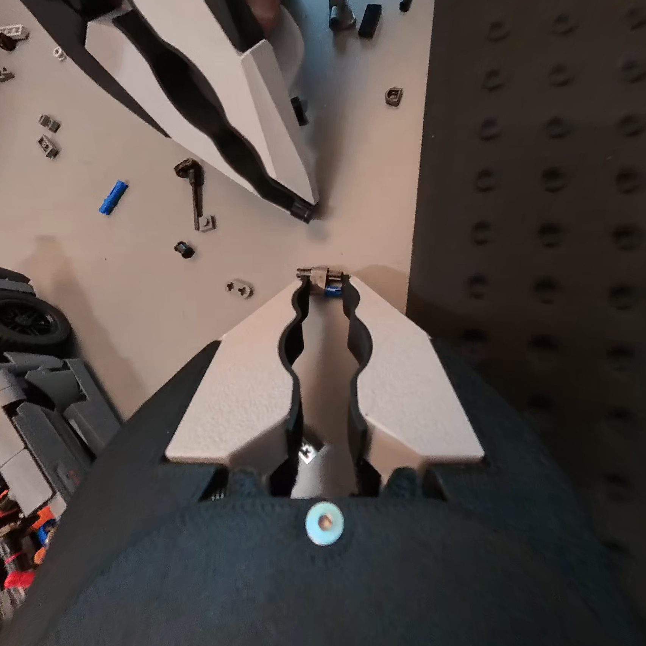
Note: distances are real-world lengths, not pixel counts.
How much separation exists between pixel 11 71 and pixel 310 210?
0.919 feet

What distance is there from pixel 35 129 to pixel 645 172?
35.3cm

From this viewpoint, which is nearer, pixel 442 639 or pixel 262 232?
pixel 442 639

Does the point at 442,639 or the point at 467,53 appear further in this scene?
the point at 467,53

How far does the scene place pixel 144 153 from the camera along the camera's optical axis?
191mm

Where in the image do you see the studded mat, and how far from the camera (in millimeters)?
(553,184), 113 millimeters

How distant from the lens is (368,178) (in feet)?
0.503

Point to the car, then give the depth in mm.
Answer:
(11, 440), 136 mm

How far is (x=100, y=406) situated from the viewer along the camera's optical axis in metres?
0.176

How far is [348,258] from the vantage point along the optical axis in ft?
0.503

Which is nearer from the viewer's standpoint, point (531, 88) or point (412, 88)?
point (531, 88)

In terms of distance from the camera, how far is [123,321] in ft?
0.613

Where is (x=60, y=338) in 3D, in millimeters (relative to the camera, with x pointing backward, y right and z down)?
(-183, -156, 9)

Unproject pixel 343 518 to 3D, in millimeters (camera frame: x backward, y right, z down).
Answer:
(-51, 3, 32)

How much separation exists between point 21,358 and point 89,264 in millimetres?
67

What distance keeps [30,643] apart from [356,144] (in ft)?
0.611

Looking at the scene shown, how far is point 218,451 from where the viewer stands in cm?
6.5

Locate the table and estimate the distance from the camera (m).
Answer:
[128, 262], 0.189 m

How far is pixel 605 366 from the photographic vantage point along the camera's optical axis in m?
0.106

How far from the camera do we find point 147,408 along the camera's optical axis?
0.243 ft
